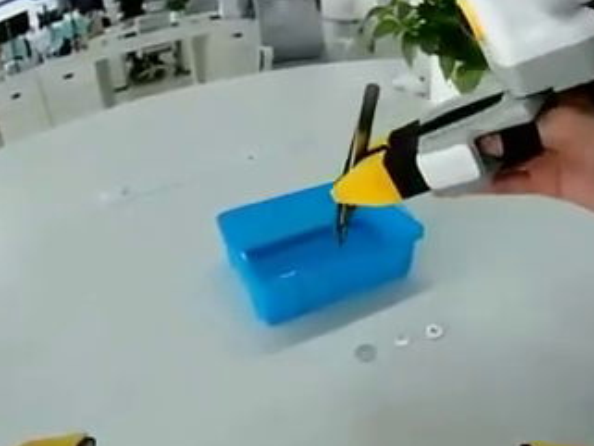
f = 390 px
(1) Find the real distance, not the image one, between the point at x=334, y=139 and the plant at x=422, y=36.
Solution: 280 millimetres.
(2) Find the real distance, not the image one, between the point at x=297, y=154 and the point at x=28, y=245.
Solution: 431 millimetres.
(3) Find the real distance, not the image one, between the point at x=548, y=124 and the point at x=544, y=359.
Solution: 221 millimetres.
